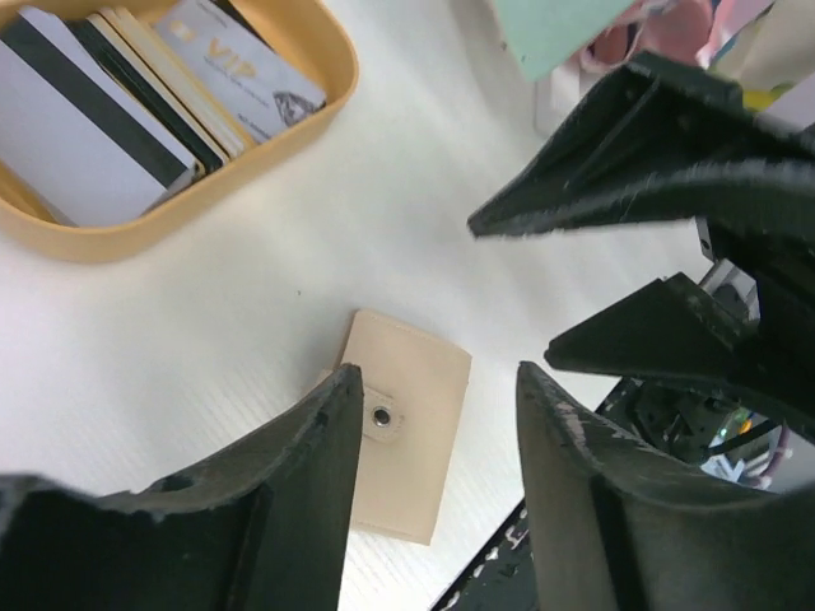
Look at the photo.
<question>Is the fingertip distance to the tray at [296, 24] shorter than 0.12 m? Answer yes or no.</question>
<answer>no</answer>
<question>Looking at the image, is the beige card holder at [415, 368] situated on the gripper's left or right?</question>
<answer>left</answer>
<question>How far forward is the beige card holder, measured from the fingertips along where the gripper points, in m? Roughly is fine.</question>
<answer>~0.08 m</answer>
